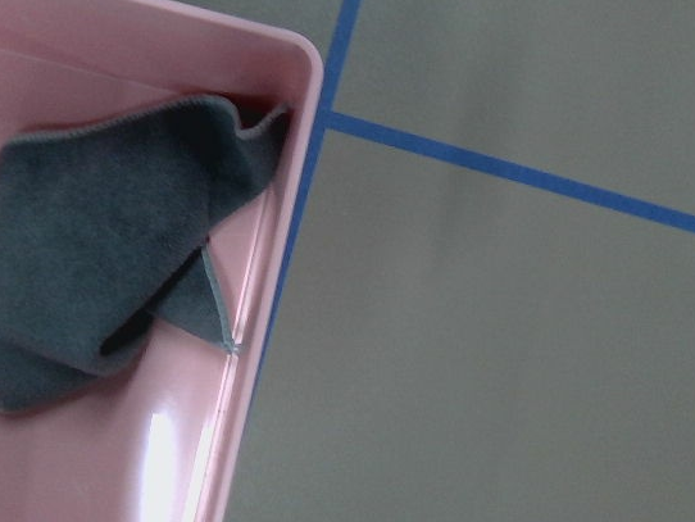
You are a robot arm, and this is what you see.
the surface at (x=89, y=353)–the surface at (x=436, y=172) distance: 209 millimeters
measured distance the surface at (x=578, y=455) to the surface at (x=410, y=3): 285 millimeters
larger camera distance the surface at (x=89, y=353) or the surface at (x=578, y=455): the surface at (x=578, y=455)
the surface at (x=452, y=267) minus the surface at (x=203, y=48) depth: 94 millimeters
the surface at (x=432, y=30) distance to camera: 344 millimeters
the surface at (x=436, y=172) distance from lens: 345 millimeters
measured depth of the surface at (x=410, y=3): 341 millimeters
